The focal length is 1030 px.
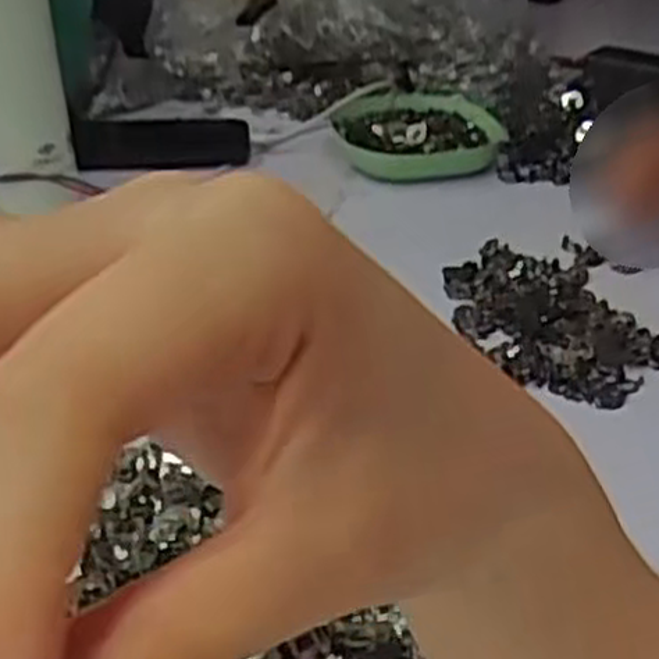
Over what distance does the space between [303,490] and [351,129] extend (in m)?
0.846

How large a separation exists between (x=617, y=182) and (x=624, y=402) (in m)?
0.214

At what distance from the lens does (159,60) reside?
43.05 inches

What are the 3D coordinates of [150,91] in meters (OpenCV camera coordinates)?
(-0.167, -0.226, 1.055)

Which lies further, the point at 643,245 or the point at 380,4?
the point at 380,4

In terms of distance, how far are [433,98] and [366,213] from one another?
207 mm

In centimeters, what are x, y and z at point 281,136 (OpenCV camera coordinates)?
(-3.9, -17.1, 96.6)

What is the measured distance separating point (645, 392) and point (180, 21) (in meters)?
0.691

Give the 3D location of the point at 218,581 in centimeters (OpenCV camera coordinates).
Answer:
(-1.4, 3.3, 13.4)

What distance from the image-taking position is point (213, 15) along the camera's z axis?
3.697 feet

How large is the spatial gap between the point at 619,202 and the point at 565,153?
171 mm

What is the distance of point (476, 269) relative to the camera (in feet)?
2.440

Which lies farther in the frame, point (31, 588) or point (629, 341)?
point (629, 341)

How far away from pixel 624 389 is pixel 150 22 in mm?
692

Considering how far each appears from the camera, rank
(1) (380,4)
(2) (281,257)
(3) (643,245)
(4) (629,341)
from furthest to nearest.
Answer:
(1) (380,4) → (3) (643,245) → (4) (629,341) → (2) (281,257)

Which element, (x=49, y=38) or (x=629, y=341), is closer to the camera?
(x=629, y=341)

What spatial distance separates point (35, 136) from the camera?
31.43 inches

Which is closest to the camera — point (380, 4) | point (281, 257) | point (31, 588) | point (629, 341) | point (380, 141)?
point (31, 588)

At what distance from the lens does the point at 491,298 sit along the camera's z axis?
70.1 centimetres

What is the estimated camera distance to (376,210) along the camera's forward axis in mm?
850

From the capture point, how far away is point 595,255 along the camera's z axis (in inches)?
29.79

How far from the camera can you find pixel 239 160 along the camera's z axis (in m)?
0.933

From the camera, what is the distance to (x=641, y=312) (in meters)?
0.686
